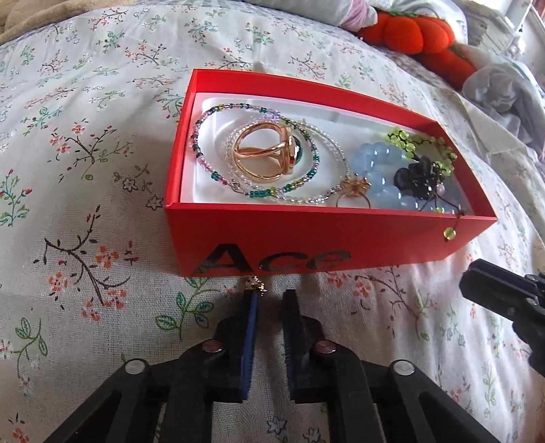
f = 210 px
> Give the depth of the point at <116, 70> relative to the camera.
19 centimeters
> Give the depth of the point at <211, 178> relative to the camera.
9 centimeters
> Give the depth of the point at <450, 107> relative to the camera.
38 centimeters
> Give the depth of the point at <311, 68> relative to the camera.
30 centimeters
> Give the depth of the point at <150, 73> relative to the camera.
20 centimeters
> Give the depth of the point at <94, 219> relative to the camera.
10 centimeters
